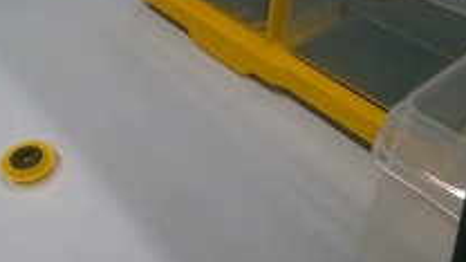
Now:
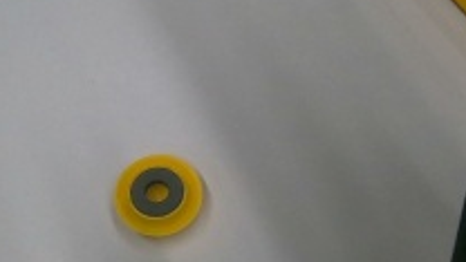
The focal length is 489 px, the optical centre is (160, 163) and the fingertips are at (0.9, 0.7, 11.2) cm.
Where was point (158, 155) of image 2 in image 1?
[27, 141]
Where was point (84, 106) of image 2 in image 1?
out of view
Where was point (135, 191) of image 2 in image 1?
[13, 159]
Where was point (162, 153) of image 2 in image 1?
[29, 139]
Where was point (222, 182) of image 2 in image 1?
[69, 154]
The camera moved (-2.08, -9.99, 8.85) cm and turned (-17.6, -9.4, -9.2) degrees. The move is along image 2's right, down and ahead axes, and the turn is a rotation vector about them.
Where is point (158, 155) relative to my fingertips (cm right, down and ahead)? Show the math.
In image 1: (27, 141)
Lens distortion: small
Without the rotation = (27, 141) rotated by (17.6, 9.4, 9.2) degrees = (122, -29)
Parallax in y = -29 - 155 = -184 px
Pixels from centre = -29 - 163 = -192 px
Depth = (focal length * move down - pixels from centre * move ahead) / parallax = (489 * (-9.99) - (-192) * 8.85) / (-184) = (-4885.11 - (-1699.2)) / (-184) = -3185.91 / (-184) = 17.3 cm
Right of the camera = (x - centre x) * depth / focal length = (158 - 160) * 17.3 / 489 = -0.1 cm
Down from the camera = (y - centre y) * depth / focal length = (155 - 163) * 17.3 / 489 = -0.3 cm
From the fingertips = (right, down, depth) - fingertips = (-0.1, -0.3, 17.3) - (0.9, 0.7, 11.2) = (-1.0, -1.0, 6.1) cm
Between the fingers? no
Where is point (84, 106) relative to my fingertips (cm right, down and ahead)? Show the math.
In image 1: out of view, so can't triangulate
Depth ~ 19.0 cm
Right of the camera = (x - centre x) * depth / focal length = (84 - 160) * 19.0 / 489 = -3.0 cm
Down from the camera = (y - centre y) * depth / focal length = (106 - 163) * 19.0 / 489 = -2.2 cm
From the fingertips = (right, down, depth) - fingertips = (-3.0, -2.2, 19.0) - (0.9, 0.7, 11.2) = (-3.9, -2.9, 7.8) cm
Between the fingers? no
